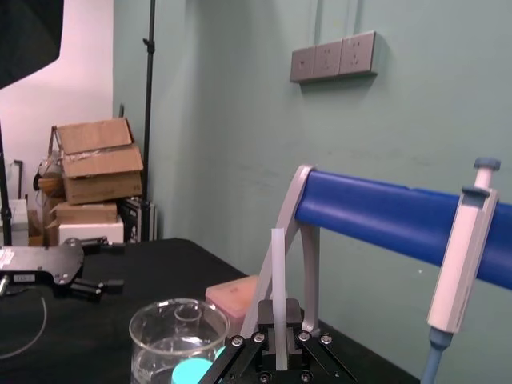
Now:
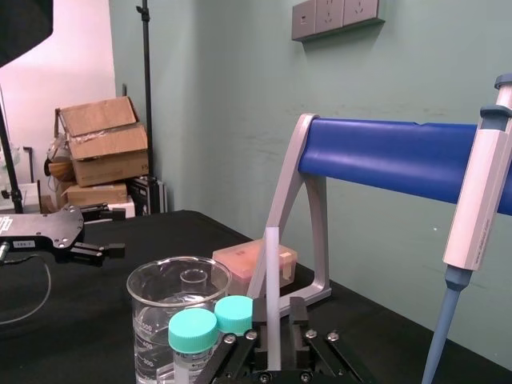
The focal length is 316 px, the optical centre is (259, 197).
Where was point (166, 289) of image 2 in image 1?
[165, 330]
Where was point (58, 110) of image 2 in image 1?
[54, 128]
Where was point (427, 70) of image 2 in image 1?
[415, 122]
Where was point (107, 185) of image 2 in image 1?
[97, 204]
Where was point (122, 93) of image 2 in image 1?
[119, 112]
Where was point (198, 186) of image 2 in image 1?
[189, 210]
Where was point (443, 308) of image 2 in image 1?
[427, 366]
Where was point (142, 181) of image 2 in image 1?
[133, 202]
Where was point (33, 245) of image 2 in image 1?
[33, 279]
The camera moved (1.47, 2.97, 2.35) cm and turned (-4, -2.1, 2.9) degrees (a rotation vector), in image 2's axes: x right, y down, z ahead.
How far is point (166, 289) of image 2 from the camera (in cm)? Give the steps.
In image 1: (165, 330)
Lens distortion: small
With the camera's turn undone = (165, 330) rotated by (4, 2.1, -2.9) degrees = (186, 308)
Disparity in x = 186 − 166 = 20 px
Pixels from centre = 186 − 259 = -73 px
Depth = (focal length × move right − pixels from centre × move ahead) / disparity = (316 × 1.47 − (-73) × 2.35) / 20 = (464.52 − (-171.55)) / 20 = 636.07 / 20 = 31.8 cm
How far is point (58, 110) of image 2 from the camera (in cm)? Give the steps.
In image 1: (54, 128)
Lens distortion: small
With the camera's turn undone = (54, 128) rotated by (4, 2.1, -2.9) degrees = (63, 117)
Disparity in y = 117 − 110 = 7 px, too small to triangulate
Depth by eye ≈ 171.3 cm
